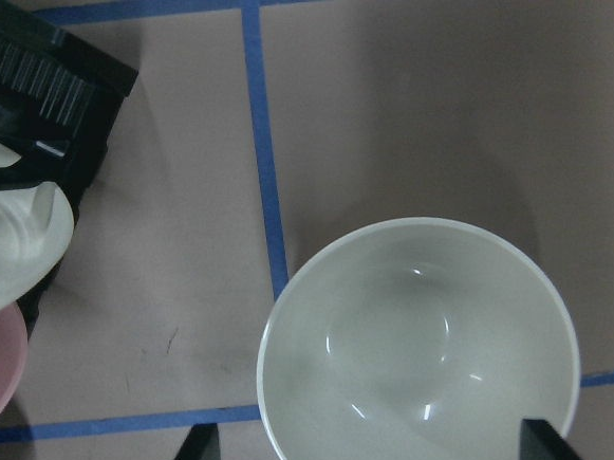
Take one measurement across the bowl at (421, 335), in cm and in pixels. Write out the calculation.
Real size ≈ 15.0 cm
Edges: (258, 362), (578, 362)
Size in pixels = 578 - 258 = 320 px
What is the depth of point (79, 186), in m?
0.272
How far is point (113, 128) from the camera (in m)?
0.277
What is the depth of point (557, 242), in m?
0.291
